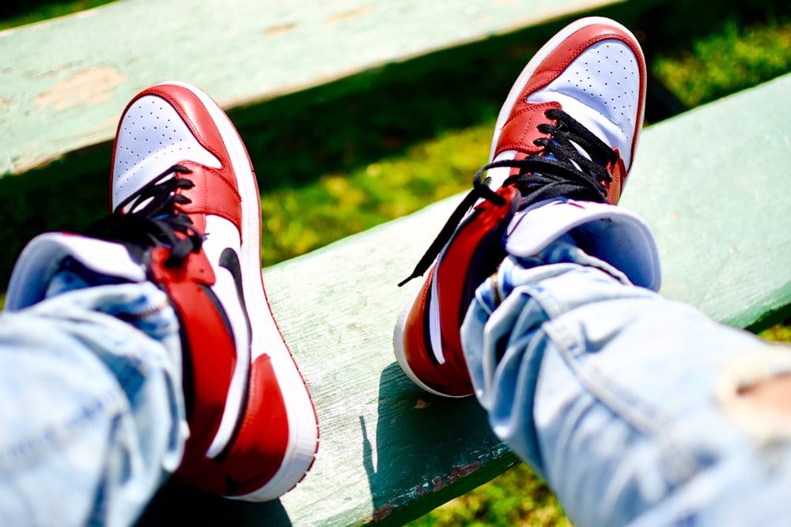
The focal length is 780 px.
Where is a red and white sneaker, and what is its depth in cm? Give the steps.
Position in the image: (205, 287)
Endpoints: (135, 98), (271, 496)
Apparent size = √((271 - 135)² + (496 - 98)²) = 421 px
Actual size ≈ 28.0 cm
Distance from the camera = focal length · actual size / apparent size = 780 · 28.0 / 421 = 51.9 cm
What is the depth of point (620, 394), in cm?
40.8
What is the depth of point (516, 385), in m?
0.451
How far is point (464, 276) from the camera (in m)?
0.513
